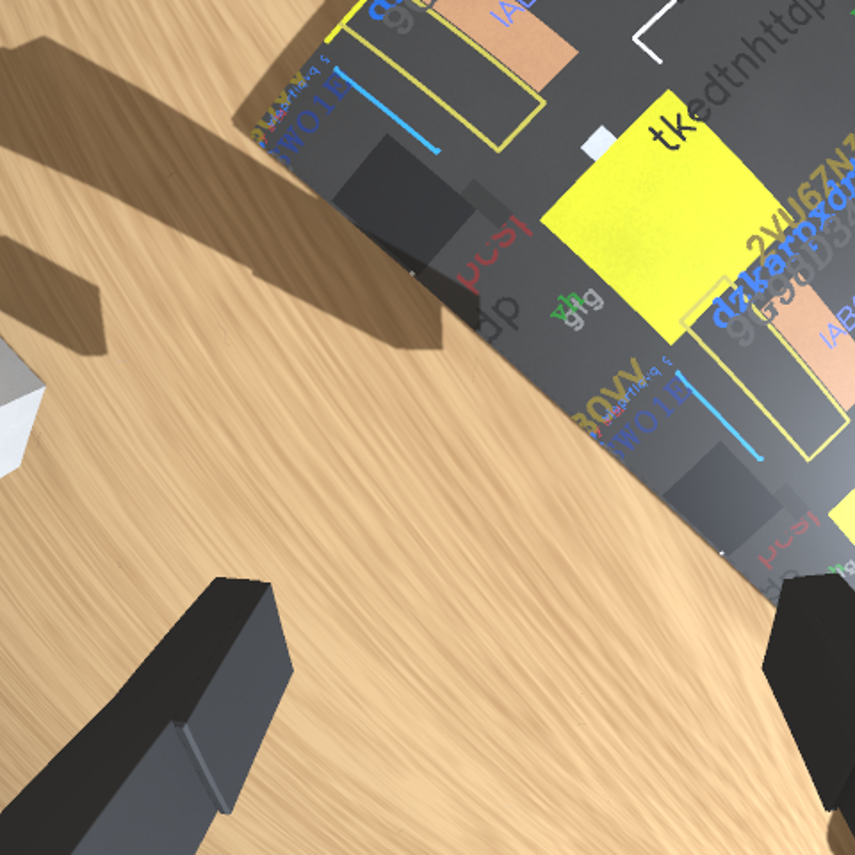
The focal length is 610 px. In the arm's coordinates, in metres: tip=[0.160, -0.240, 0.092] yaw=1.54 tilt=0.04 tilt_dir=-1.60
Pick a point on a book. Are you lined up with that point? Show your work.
Book: at (745, 253)
Going straight down, the gripper lands at: (536, 463)
Error right in the picture: about 0.045 m
Error up in the picture: about 0.052 m
Picture right, in the arm's axes = (cos(yaw), sin(yaw)) = (cos(1.54), sin(1.54)) = (0.031, 1.000)
Picture up, in the arm's axes = (-sin(yaw), cos(yaw)) = (-1.000, 0.031)
Move = error right * picture right + error up * picture up = 0.045 * (0.031, 1.000) + 0.052 * (-1.000, 0.031) = (-0.051, 0.047) m
New position = tip + move = (0.160, -0.240) + (-0.051, 0.047) = (0.109, -0.193) m
Distance to move = sqrt((-0.051)^2 + 0.047^2) = 0.069 m
Lined up (within 0.02 m)? 0.069 >= 0.02, so no
